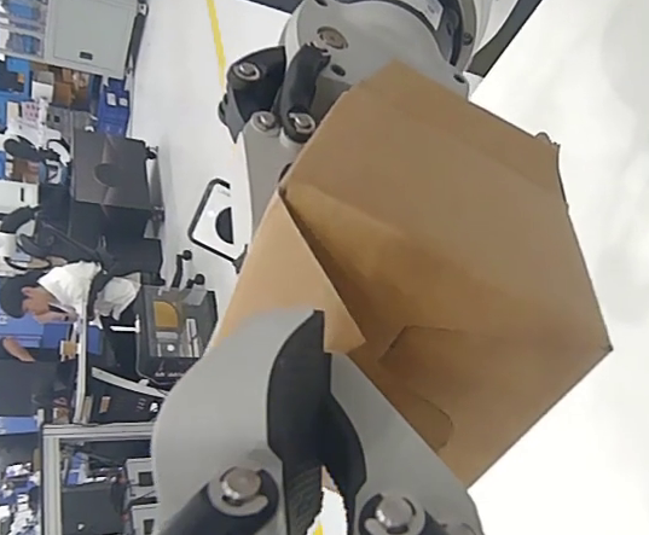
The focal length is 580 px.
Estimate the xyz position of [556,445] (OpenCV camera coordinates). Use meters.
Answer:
(0.192, 0.145, 0.461)

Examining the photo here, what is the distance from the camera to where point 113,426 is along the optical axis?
2.993m

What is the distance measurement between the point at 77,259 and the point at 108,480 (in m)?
1.329

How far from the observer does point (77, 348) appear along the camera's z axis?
3.023m

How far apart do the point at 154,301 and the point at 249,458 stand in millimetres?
3260

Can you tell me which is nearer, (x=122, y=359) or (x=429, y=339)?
(x=429, y=339)

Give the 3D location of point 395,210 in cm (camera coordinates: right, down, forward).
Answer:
(1.8, -1.4, 15.2)

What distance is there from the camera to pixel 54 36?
5344 millimetres

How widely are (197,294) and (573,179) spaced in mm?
3005

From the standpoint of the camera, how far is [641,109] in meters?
0.434

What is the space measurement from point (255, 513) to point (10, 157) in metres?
5.089

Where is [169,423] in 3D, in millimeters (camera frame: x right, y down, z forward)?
(-29, 29, 105)

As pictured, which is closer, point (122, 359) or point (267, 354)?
point (267, 354)

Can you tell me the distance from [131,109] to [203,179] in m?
2.587

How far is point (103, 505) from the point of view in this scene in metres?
3.209

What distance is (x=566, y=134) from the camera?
49.1cm

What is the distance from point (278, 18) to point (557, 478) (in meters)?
2.715

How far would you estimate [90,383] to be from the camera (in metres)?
3.107

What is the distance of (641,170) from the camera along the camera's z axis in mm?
429

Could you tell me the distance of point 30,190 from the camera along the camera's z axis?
4301 mm

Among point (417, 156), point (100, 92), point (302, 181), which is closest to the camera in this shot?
point (302, 181)

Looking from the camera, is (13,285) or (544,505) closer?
(544,505)

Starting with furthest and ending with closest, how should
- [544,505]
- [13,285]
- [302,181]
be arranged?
[13,285]
[544,505]
[302,181]
